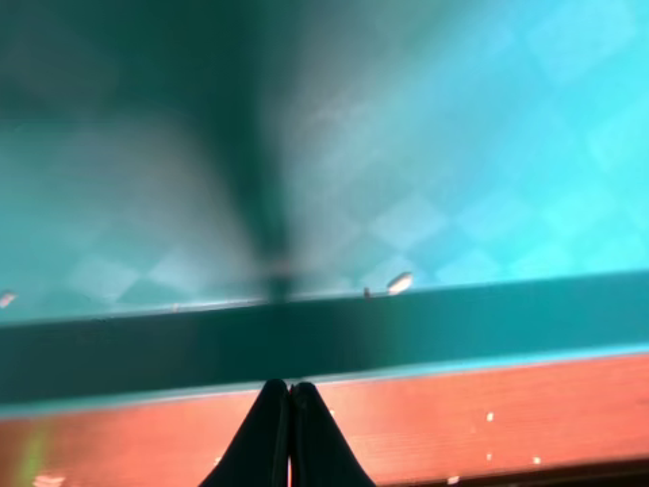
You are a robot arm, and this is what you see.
Q1. Looking at this photo, what's the depth of the spot at pixel x=415, y=455?
A1. Roughly 20.9 cm.

Q2. Measured from the camera, is the spot at pixel x=492, y=453 farther than the spot at pixel x=518, y=95?
A2. Yes.

Q3. Say which is more distant from the camera: the spot at pixel x=258, y=52 or the spot at pixel x=185, y=254.
A3. The spot at pixel x=185, y=254.

Q4. Tell me the distance from the viewpoint to the spot at pixel x=395, y=117.
A4. Roughly 8.8 cm.

Q5. Looking at this photo, what's the depth of the spot at pixel x=254, y=127?
A5. Roughly 8.5 cm.

